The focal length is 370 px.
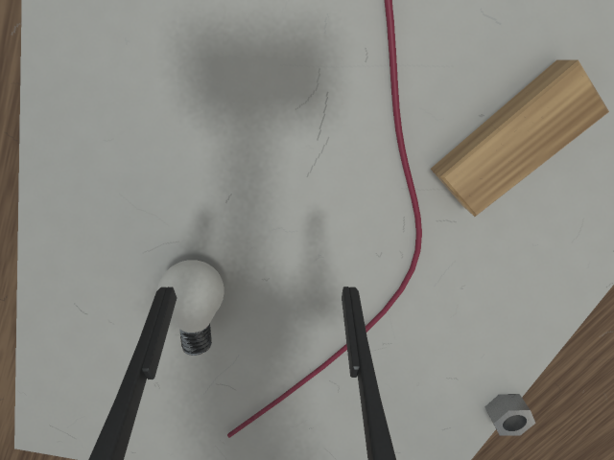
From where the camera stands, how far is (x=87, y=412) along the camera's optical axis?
258 millimetres

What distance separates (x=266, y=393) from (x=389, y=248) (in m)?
0.136

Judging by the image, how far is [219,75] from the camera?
0.552ft

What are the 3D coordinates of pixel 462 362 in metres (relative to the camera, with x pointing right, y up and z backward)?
(0.105, -0.089, -0.248)

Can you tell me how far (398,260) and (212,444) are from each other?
0.656 feet

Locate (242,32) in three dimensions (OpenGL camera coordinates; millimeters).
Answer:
(-28, 87, -161)

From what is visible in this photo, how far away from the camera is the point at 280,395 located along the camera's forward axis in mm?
256

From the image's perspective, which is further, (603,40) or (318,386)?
(318,386)

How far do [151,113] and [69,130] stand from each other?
0.041 m

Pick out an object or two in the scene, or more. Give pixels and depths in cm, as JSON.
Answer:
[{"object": "bulb", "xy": [194, 302], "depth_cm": 18.2}, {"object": "block", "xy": [521, 135], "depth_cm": 16.7}, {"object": "nut", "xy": [508, 408], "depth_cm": 25.0}]

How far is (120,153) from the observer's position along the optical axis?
18.2 cm

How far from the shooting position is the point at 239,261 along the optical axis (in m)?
0.210

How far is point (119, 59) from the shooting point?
0.165 m

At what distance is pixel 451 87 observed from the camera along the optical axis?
0.568ft

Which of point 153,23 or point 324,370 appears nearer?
point 153,23

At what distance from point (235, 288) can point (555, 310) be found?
0.656 feet

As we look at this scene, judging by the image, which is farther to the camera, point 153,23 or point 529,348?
point 529,348

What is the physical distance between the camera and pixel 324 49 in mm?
165
